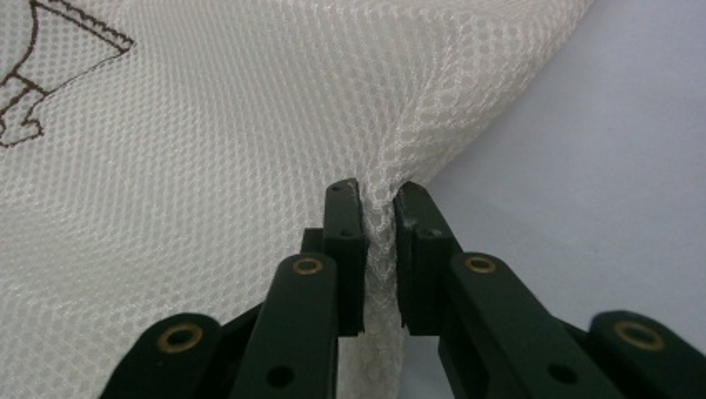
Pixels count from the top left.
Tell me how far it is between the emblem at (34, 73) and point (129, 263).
128 millimeters.
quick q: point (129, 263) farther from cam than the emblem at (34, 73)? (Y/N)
N.
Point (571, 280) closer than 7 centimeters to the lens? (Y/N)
N.
